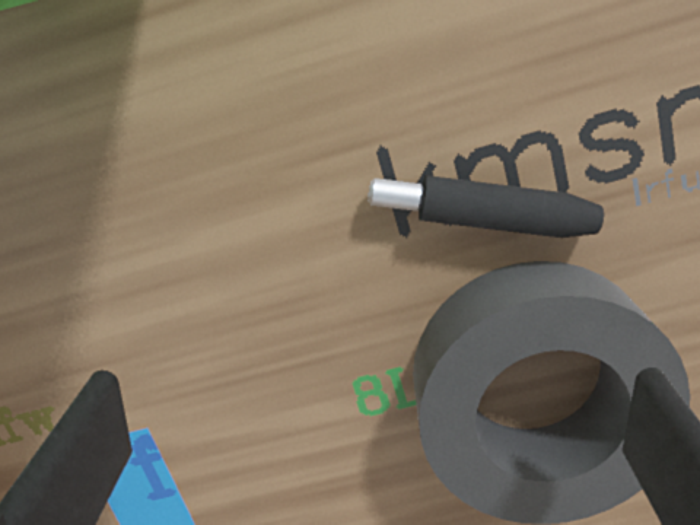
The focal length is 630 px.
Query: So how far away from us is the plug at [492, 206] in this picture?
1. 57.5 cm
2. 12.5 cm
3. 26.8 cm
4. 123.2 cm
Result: 2. 12.5 cm
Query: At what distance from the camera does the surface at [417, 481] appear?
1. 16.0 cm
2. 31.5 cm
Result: 1. 16.0 cm
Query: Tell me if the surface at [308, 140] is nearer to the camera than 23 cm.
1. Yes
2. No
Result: 1. Yes
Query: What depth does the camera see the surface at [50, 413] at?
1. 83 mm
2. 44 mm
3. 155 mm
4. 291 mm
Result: 3. 155 mm
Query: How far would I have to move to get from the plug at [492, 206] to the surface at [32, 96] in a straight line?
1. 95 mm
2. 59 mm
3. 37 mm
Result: 1. 95 mm
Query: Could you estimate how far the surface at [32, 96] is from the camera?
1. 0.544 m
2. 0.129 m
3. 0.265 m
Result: 2. 0.129 m
